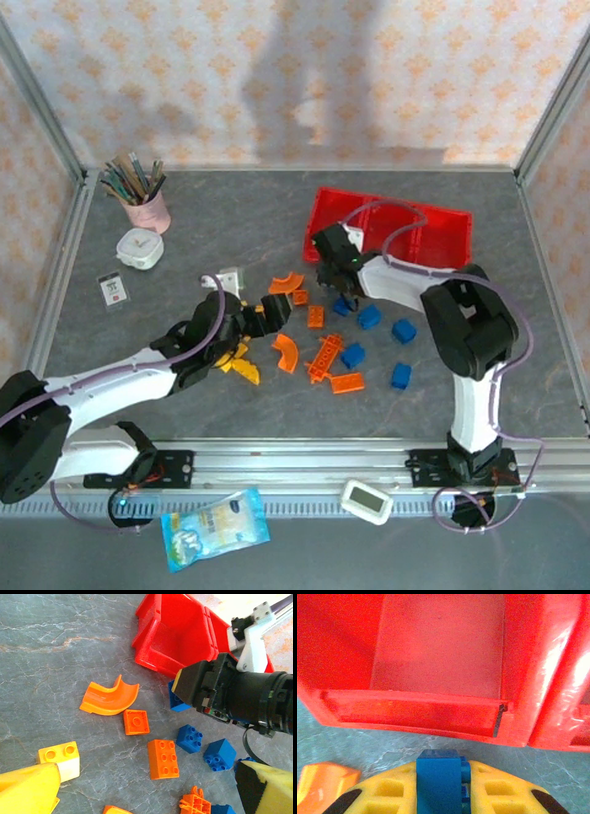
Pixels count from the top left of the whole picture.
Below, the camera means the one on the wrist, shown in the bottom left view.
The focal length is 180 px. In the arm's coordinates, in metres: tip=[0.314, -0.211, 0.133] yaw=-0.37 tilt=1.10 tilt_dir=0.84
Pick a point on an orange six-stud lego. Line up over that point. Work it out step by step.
Orange six-stud lego: pixel (162, 759)
Spot straight below the gripper: (79, 790)
Offset right in the image ~ 0.087 m
Offset up in the image ~ 0.037 m
Image right, in the arm's axes = (cos(yaw), sin(yaw)) = (cos(-0.37), sin(-0.37)) = (0.932, -0.362)
Image up, in the arm's axes = (-sin(yaw), cos(yaw)) = (0.362, 0.932)
Move = offset right * image right + offset up * image up = 0.087 * (0.932, -0.362) + 0.037 * (0.362, 0.932) = (0.094, 0.003) m
Target = tip + move = (0.314, -0.211) + (0.094, 0.003) = (0.408, -0.208) m
Length of the move = sqrt(0.094**2 + 0.003**2) = 0.094 m
Lined up to begin with (within 0.02 m)? 0.094 >= 0.02, so no
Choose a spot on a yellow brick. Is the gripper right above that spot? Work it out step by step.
Yellow brick: pixel (60, 759)
Spot straight below the gripper: (79, 790)
Offset right in the image ~ -0.029 m
Offset up in the image ~ 0.021 m
Image right, in the arm's axes = (cos(yaw), sin(yaw)) = (cos(-0.37), sin(-0.37)) = (0.932, -0.362)
Image up, in the arm's axes = (-sin(yaw), cos(yaw)) = (0.362, 0.932)
Move = offset right * image right + offset up * image up = -0.029 * (0.932, -0.362) + 0.021 * (0.362, 0.932) = (-0.019, 0.030) m
Target = tip + move = (0.314, -0.211) + (-0.019, 0.030) = (0.295, -0.181) m
Length of the move = sqrt((-0.019)**2 + 0.030**2) = 0.036 m
Lined up (within 0.02 m)? 0.036 >= 0.02, so no
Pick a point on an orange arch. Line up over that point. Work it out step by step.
Orange arch: pixel (109, 697)
Spot straight below the gripper: (79, 790)
Offset right in the image ~ 0.015 m
Offset up in the image ~ 0.109 m
Image right, in the arm's axes = (cos(yaw), sin(yaw)) = (cos(-0.37), sin(-0.37)) = (0.932, -0.362)
Image up, in the arm's axes = (-sin(yaw), cos(yaw)) = (0.362, 0.932)
Move = offset right * image right + offset up * image up = 0.015 * (0.932, -0.362) + 0.109 * (0.362, 0.932) = (0.053, 0.096) m
Target = tip + move = (0.314, -0.211) + (0.053, 0.096) = (0.367, -0.115) m
Length of the move = sqrt(0.053**2 + 0.096**2) = 0.110 m
Lined up to begin with (within 0.02 m)? 0.110 >= 0.02, so no
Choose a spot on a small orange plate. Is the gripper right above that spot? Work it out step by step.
Small orange plate: pixel (135, 721)
Spot straight below the gripper: (79, 790)
Offset right in the image ~ 0.057 m
Offset up in the image ~ 0.086 m
Image right, in the arm's axes = (cos(yaw), sin(yaw)) = (cos(-0.37), sin(-0.37)) = (0.932, -0.362)
Image up, in the arm's axes = (-sin(yaw), cos(yaw)) = (0.362, 0.932)
Move = offset right * image right + offset up * image up = 0.057 * (0.932, -0.362) + 0.086 * (0.362, 0.932) = (0.084, 0.060) m
Target = tip + move = (0.314, -0.211) + (0.084, 0.060) = (0.398, -0.151) m
Length of the move = sqrt(0.084**2 + 0.060**2) = 0.103 m
Lined up (within 0.02 m)? 0.103 >= 0.02, so no
